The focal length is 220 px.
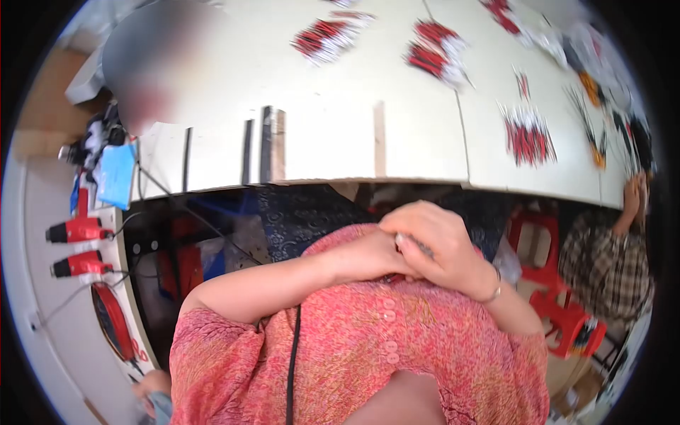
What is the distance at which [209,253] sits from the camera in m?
0.92

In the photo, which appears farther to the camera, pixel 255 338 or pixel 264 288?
pixel 264 288

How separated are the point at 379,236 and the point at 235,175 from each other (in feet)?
0.71

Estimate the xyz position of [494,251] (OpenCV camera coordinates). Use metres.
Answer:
(0.372, 0.058, 0.392)

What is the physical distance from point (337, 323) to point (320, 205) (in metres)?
0.28

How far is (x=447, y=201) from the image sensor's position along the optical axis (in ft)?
1.39

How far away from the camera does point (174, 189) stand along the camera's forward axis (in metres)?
0.30

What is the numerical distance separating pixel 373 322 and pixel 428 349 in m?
0.07

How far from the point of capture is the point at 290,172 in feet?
0.89

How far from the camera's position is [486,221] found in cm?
38.0

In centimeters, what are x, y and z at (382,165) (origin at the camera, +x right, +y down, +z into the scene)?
(6.1, -7.3, 25.0)

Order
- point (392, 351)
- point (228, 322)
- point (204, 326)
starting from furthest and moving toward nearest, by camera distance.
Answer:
point (228, 322) → point (204, 326) → point (392, 351)

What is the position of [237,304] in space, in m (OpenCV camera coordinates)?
(-0.117, 0.097, 0.240)

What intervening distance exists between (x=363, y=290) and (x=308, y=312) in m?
0.07

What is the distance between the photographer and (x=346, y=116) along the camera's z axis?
0.836 ft

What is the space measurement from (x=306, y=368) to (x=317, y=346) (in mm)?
26

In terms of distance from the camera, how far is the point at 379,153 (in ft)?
0.82

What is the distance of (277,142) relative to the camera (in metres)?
0.27

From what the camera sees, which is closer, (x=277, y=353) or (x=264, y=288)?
(x=277, y=353)

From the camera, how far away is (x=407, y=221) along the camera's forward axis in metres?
0.21

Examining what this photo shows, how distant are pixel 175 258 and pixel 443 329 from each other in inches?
44.34

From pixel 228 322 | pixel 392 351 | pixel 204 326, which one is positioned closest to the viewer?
pixel 392 351
